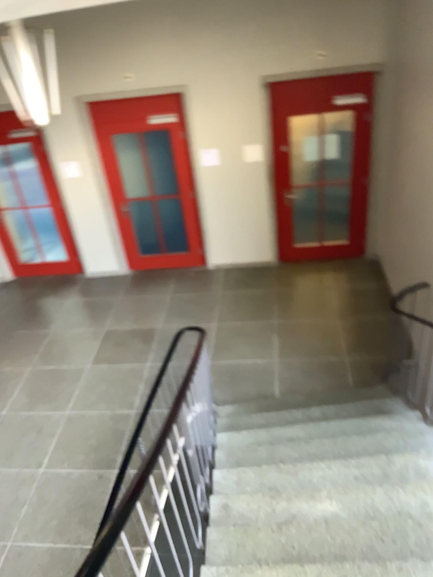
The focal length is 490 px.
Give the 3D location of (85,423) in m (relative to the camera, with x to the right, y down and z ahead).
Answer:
(-1.28, 1.34, 4.74)

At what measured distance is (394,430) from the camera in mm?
3643

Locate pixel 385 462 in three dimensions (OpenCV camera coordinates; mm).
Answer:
(1098, 1144, 3172)

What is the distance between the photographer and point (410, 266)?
482cm

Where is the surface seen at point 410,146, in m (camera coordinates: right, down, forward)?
(1.91, -1.39, 4.80)

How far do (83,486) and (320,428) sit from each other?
2.05m

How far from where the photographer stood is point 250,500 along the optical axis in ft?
9.27

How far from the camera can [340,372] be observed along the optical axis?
489cm

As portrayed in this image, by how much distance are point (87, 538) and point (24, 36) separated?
12.4 feet

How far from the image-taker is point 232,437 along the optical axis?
3.75 metres

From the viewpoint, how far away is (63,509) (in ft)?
13.0

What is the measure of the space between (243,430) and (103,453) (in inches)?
54.1

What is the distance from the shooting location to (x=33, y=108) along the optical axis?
3.77 meters

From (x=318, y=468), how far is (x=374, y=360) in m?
2.06

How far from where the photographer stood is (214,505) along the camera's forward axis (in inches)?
110

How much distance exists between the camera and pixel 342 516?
8.54ft
